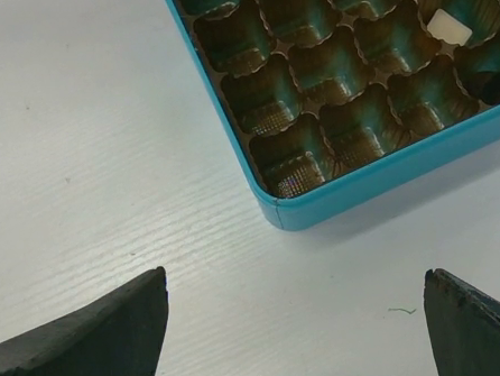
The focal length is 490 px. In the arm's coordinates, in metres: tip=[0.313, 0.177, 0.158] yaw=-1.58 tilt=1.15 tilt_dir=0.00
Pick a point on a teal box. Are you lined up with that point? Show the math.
Teal box: pixel (355, 99)
Where the gripper would land if lowered straight down: (302, 314)
Error right in the image: about 0.033 m
Error up in the image: about 0.121 m
Image right, in the arm's axes = (cos(yaw), sin(yaw)) = (cos(-1.58), sin(-1.58)) = (-0.009, -1.000)
Image up, in the arm's axes = (-sin(yaw), cos(yaw)) = (1.000, -0.009)
Move = error right * image right + error up * image up = 0.033 * (-0.009, -1.000) + 0.121 * (1.000, -0.009) = (0.121, -0.034) m
Goal = tip + move = (0.313, 0.177) + (0.121, -0.034) = (0.434, 0.143) m
Length of the move = sqrt(0.121^2 + (-0.034)^2) = 0.126 m
Lined up (within 0.02 m)? 0.126 >= 0.02, so no
